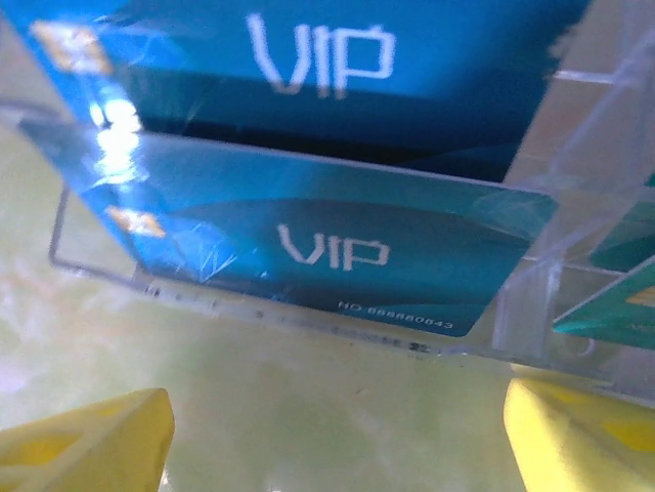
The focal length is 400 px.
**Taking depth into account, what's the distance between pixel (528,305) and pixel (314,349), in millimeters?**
54 mm

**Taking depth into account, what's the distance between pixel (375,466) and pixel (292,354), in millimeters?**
34 mm

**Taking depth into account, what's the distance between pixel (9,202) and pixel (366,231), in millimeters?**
121 mm

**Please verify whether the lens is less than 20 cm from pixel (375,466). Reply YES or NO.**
YES

